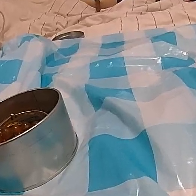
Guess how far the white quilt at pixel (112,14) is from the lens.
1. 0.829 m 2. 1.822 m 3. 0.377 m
1. 0.829 m
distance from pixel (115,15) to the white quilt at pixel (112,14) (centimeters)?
1.4 cm
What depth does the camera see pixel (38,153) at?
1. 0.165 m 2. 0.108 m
1. 0.165 m
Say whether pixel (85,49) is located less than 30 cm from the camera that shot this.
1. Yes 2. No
2. No
